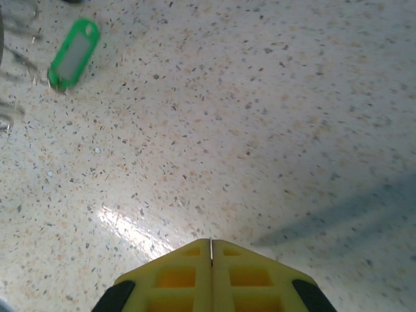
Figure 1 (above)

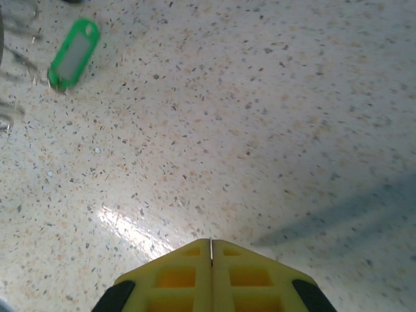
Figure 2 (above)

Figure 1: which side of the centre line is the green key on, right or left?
Left.
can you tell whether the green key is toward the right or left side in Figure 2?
Left.
